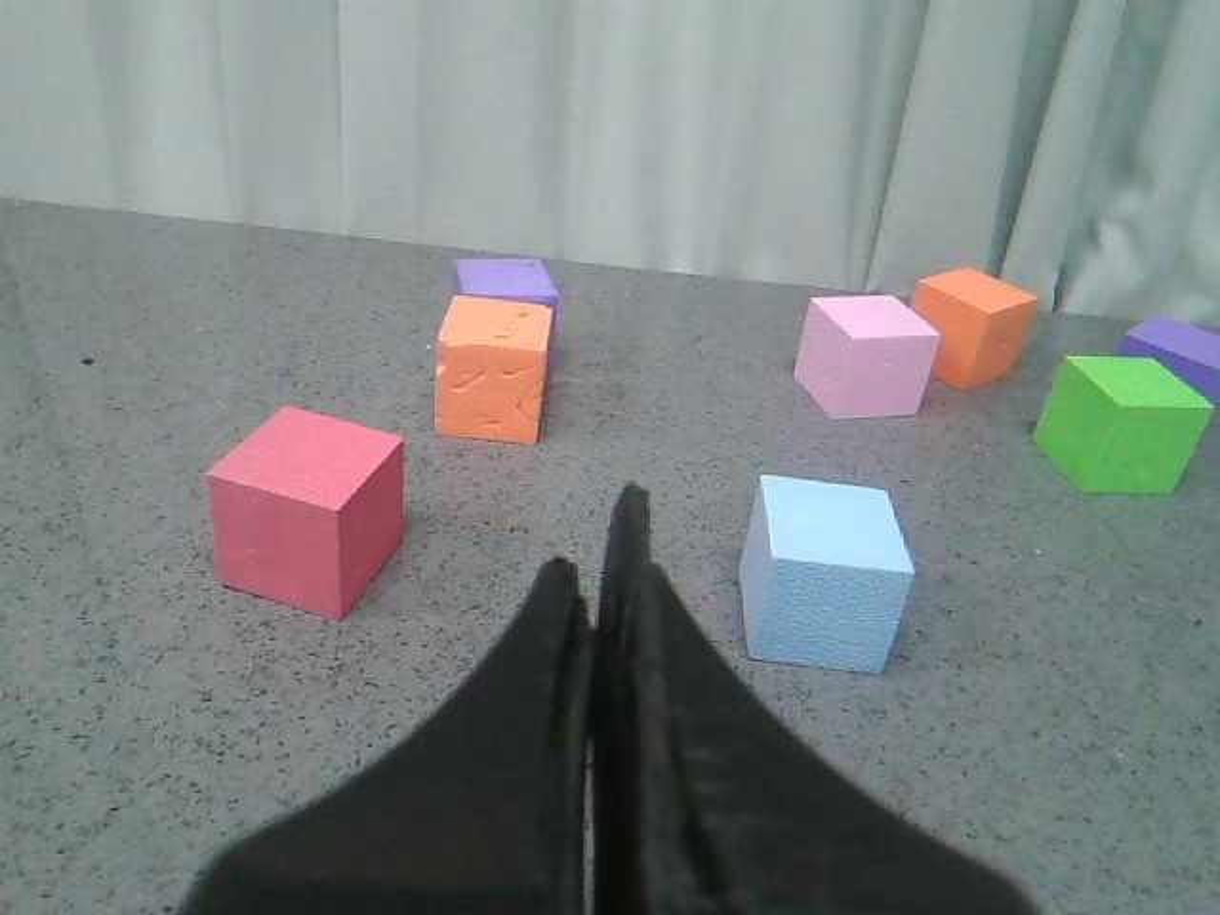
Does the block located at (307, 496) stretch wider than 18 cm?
No.
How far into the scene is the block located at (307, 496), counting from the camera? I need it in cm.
38.3 cm.
